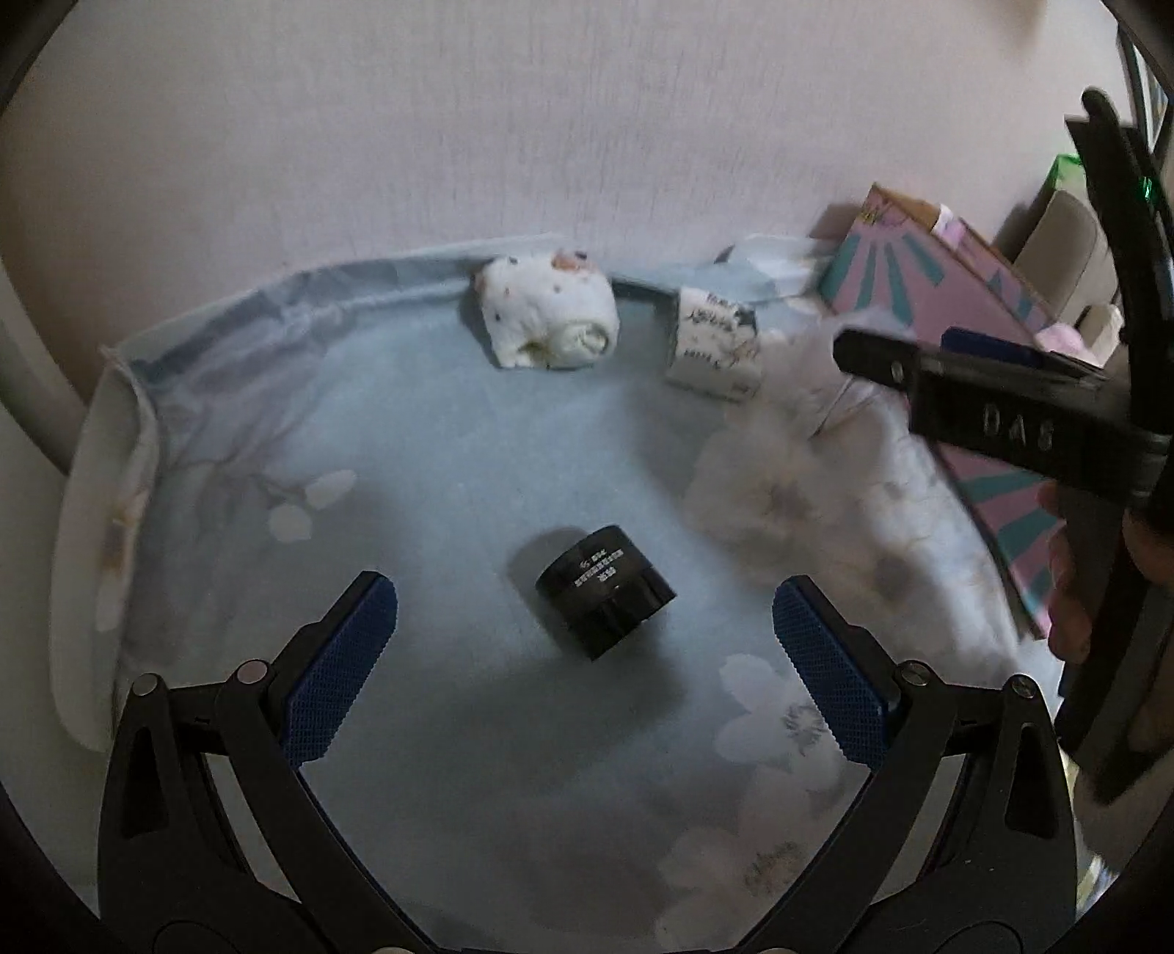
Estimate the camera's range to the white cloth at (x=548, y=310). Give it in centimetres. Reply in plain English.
Depth: 20.5cm.

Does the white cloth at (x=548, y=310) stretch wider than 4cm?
Yes

